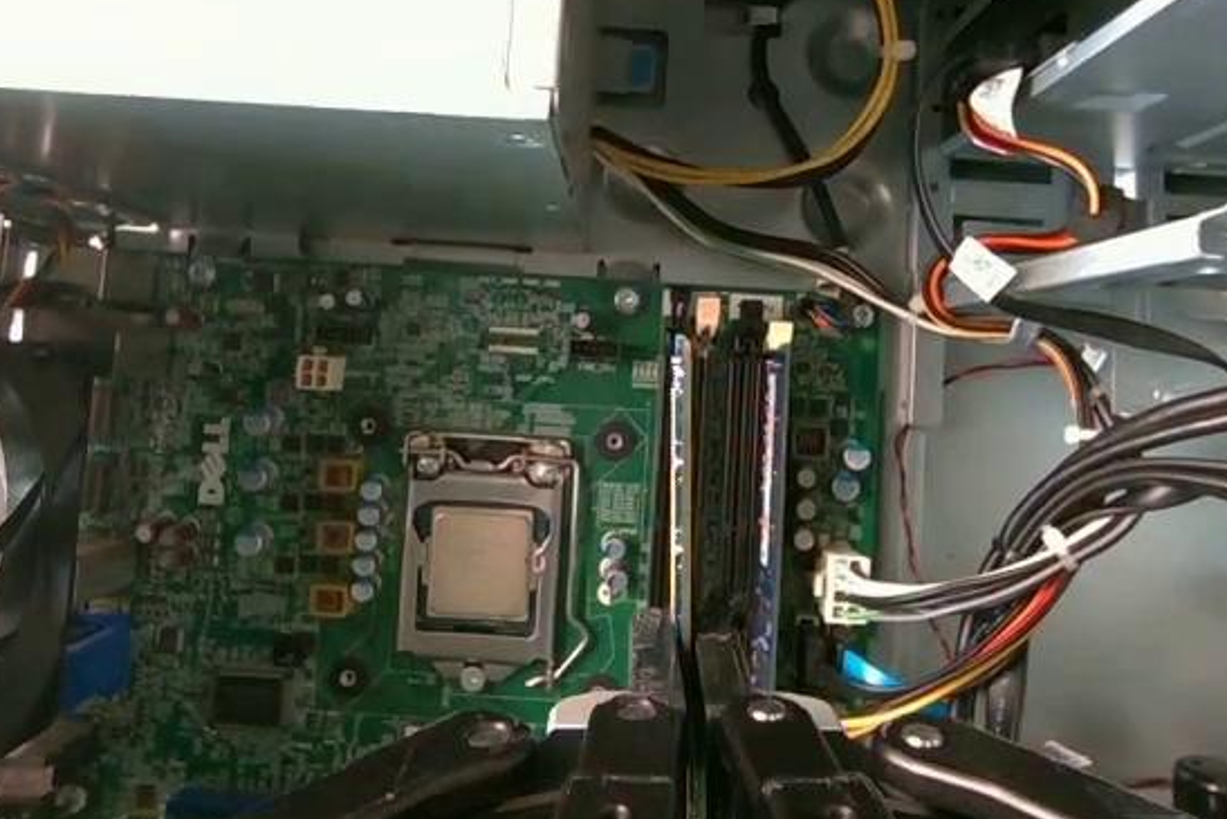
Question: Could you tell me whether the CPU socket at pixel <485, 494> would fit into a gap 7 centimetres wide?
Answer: yes

